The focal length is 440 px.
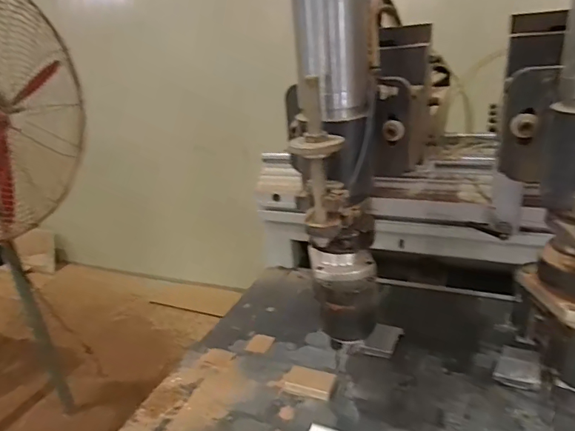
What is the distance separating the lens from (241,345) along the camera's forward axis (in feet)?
2.47

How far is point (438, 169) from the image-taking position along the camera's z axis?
2.586 ft

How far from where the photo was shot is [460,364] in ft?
2.20

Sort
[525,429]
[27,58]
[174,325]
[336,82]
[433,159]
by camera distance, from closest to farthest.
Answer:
[336,82]
[525,429]
[433,159]
[27,58]
[174,325]

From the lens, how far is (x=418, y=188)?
804mm

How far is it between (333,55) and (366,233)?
0.21 m

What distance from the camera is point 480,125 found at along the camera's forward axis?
27.65 inches

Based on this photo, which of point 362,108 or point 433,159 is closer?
point 362,108

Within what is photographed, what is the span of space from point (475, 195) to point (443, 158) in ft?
0.28

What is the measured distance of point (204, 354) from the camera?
0.74 m

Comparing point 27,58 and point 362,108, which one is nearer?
point 362,108

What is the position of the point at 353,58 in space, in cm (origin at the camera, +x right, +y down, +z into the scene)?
(7.1, -16.7, 46.6)

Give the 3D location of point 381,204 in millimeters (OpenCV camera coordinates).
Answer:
(181, -22, 847)

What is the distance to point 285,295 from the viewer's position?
34.92 inches

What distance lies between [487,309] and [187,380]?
1.759 feet

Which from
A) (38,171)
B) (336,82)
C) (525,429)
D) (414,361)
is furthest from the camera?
(38,171)

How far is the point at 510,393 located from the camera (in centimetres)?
60.8

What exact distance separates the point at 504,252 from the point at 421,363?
0.28 meters

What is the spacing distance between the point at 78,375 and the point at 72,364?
5.2cm

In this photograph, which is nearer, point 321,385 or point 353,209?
point 353,209

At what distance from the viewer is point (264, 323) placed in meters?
0.81

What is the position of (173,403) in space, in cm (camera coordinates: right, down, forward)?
(-17.1, 28.1, 65.1)

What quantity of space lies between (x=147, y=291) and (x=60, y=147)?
1.20 m
